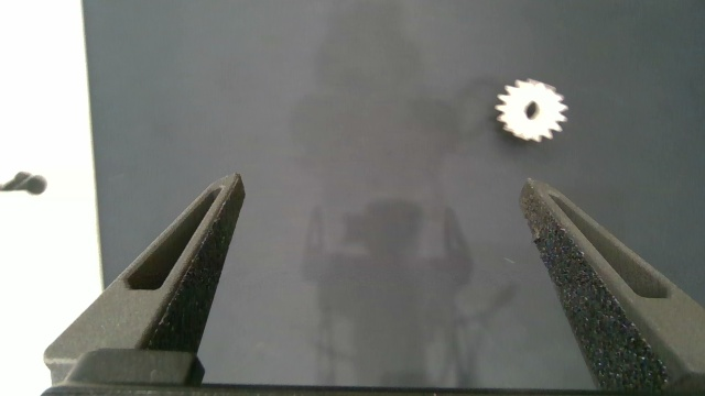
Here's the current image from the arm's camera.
Edge to edge, the smaller gear spans 1.8 inches.
The smaller gear appears at a camera distance of 10.3 inches.
